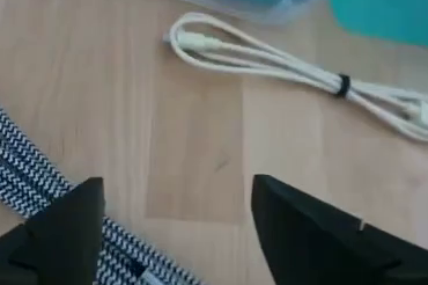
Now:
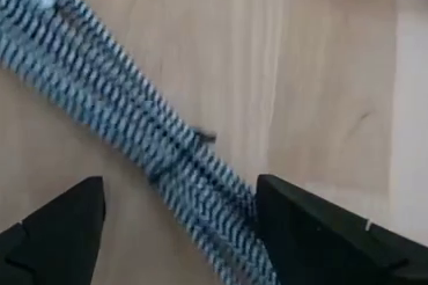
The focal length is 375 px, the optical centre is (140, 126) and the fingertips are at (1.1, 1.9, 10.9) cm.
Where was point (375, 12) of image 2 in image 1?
[223, 90]
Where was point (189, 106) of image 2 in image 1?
[85, 169]
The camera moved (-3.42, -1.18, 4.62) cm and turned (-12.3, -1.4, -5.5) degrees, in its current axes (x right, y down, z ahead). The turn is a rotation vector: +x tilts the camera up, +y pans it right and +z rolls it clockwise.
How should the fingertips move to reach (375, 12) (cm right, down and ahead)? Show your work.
Match in image 1: (223, 90)
Lens distortion: small
With the camera's turn undone = (223, 90) rotated by (12.3, 1.4, 5.5) degrees = (244, 15)
Shift in x = 244 - 375 = -131 px
Pixels from centre = 244 - 140 = 104 px
Depth = (focal length * move right - pixels from centre * move ahead) / shift = (375 * (-3.42) - 104 * 4.62) / (-131) = (-1282.5 - 480.48) / (-131) = -1762.98 / (-131) = 13.5 cm
Right of the camera = (x - centre x) * depth / focal length = (375 - 140) * 13.5 / 375 = 8.5 cm
Down from the camera = (y - centre y) * depth / focal length = (12 - 126) * 13.5 / 375 = -4.1 cm
Offset = (right, down, depth) - fingertips = (8.5, -4.1, 13.5) - (1.1, 1.9, 10.9) = (7.4, -6.0, 2.6) cm
Between the fingers? no
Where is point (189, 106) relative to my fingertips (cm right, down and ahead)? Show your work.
Match in image 1: (85, 169)
Lens distortion: small
With the camera's turn undone = (85, 169) rotated by (12.3, 1.4, 5.5) degrees = (94, 83)
Shift in x = 94 - 189 = -95 px
Pixels from centre = 94 - 140 = -46 px
Depth = (focal length * move right - pixels from centre * move ahead) / shift = (375 * (-3.42) - (-46) * 4.62) / (-95) = (-1282.5 - (-212.52)) / (-95) = -1069.98 / (-95) = 11.3 cm
Right of the camera = (x - centre x) * depth / focal length = (189 - 140) * 11.3 / 375 = 1.5 cm
Down from the camera = (y - centre y) * depth / focal length = (106 - 126) * 11.3 / 375 = -0.6 cm
Offset = (right, down, depth) - fingertips = (1.5, -0.6, 11.3) - (1.1, 1.9, 10.9) = (0.4, -2.5, 0.4) cm
Between the fingers? no
